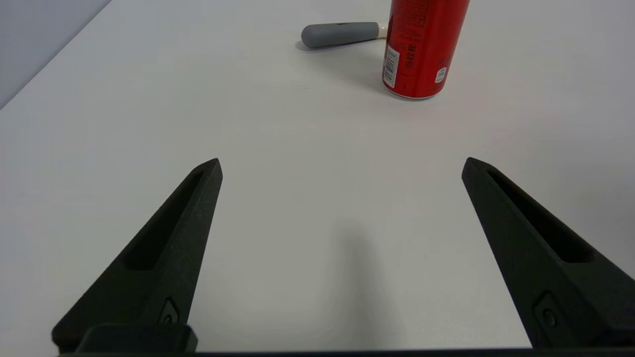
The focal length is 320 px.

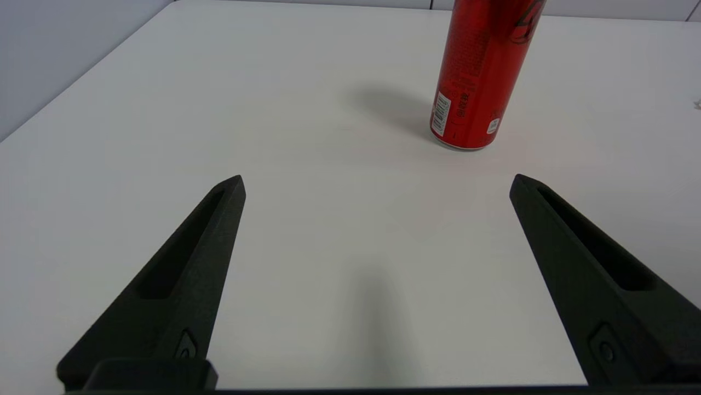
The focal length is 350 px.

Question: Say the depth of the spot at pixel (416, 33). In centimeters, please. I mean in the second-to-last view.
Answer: Measured from the camera, the spot at pixel (416, 33) is 23.9 cm away.

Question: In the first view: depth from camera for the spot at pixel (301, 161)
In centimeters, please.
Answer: The estimated depth of the spot at pixel (301, 161) from the camera is 23.6 cm.

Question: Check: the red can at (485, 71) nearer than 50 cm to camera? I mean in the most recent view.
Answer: yes

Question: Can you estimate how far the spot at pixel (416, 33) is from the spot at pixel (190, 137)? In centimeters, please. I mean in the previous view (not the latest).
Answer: A string stretched from the spot at pixel (190, 137) to the spot at pixel (416, 33) would measure 19.3 cm.

